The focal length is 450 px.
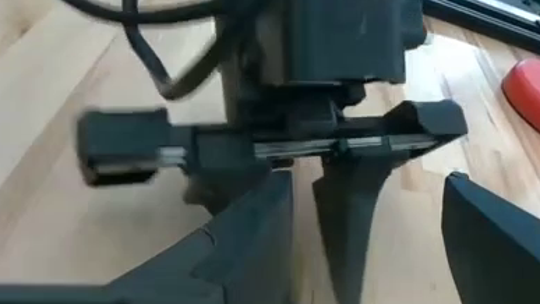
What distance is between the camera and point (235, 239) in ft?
0.24

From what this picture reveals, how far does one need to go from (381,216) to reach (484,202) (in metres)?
0.19

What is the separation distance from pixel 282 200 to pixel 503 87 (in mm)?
445

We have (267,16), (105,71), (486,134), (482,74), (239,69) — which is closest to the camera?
(267,16)

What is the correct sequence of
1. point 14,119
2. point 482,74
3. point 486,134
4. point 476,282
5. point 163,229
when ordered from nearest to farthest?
point 476,282
point 163,229
point 14,119
point 486,134
point 482,74

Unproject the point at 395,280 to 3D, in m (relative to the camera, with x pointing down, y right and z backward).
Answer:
(0.069, 0.067, -0.237)

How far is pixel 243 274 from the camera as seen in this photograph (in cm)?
6.6

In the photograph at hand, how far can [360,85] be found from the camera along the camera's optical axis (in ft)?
0.65

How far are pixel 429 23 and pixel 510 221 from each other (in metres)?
0.51

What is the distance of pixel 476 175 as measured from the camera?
0.33 m

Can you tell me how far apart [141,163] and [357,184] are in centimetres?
9.1

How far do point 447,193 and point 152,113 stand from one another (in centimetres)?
11.6

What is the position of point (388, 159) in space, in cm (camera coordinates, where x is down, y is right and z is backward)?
(0.4, 5.5, -20.3)

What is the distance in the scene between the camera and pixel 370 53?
0.15m

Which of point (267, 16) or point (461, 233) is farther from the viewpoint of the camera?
point (267, 16)

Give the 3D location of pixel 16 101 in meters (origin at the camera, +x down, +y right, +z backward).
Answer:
(-0.028, -0.135, -0.261)

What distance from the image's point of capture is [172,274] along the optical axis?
0.209 ft

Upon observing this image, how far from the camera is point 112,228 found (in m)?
0.22

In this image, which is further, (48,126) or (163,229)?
(48,126)

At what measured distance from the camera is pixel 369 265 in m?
0.24

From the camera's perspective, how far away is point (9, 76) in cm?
27.4

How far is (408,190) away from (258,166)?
0.482 ft

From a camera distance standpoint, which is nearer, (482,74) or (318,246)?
(318,246)
